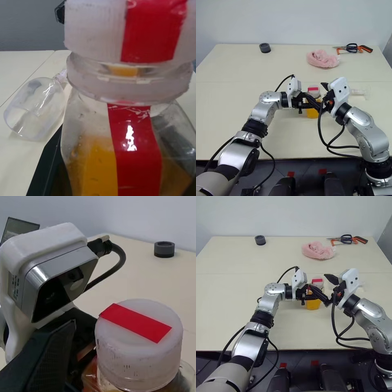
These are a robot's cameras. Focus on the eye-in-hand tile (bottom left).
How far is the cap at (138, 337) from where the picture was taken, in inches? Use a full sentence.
The camera is separated from the cap at (138, 337) by 3.6 inches.
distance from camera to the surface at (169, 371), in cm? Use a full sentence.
The estimated depth of the surface at (169, 371) from the camera is 9.3 centimeters.
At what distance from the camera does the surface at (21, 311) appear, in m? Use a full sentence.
In camera coordinates, the surface at (21, 311) has a depth of 0.127 meters.
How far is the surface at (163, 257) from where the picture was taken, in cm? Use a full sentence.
The distance from the camera to the surface at (163, 257) is 63.5 centimeters.
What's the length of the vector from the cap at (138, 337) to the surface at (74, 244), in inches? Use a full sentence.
A straight line from the cap at (138, 337) to the surface at (74, 244) would be 2.4 inches long.
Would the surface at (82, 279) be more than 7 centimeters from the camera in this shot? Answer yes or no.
Yes
